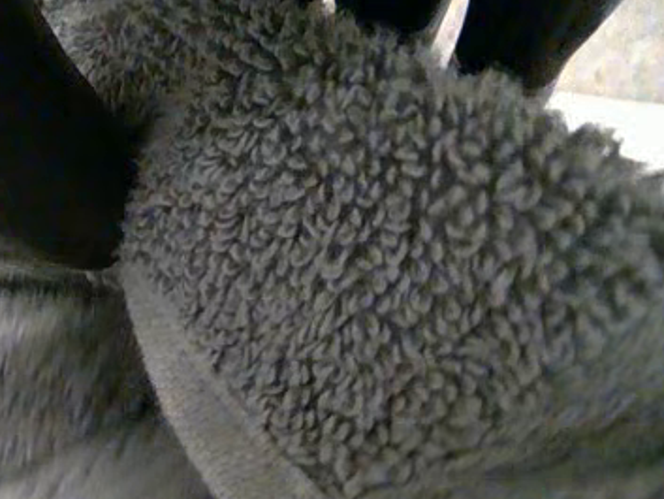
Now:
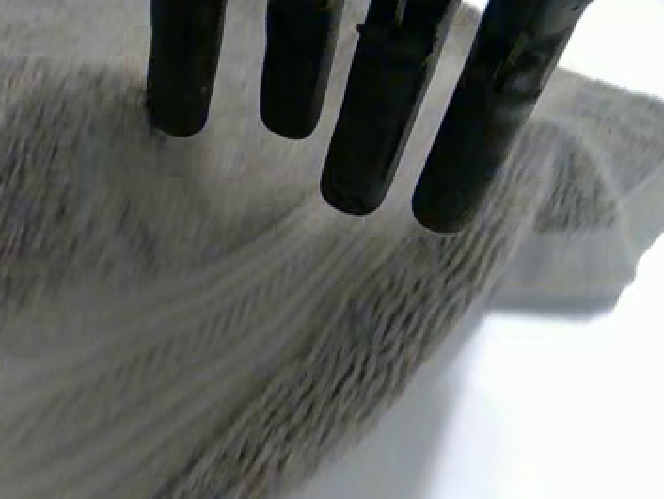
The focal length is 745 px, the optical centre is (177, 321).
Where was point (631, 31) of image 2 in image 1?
out of view
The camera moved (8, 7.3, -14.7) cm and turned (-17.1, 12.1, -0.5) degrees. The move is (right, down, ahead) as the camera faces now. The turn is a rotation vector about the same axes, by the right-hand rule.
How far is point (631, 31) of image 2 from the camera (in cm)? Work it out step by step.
Match in image 1: out of view, so can't triangulate
Depth by eye ≈ 48.5 cm
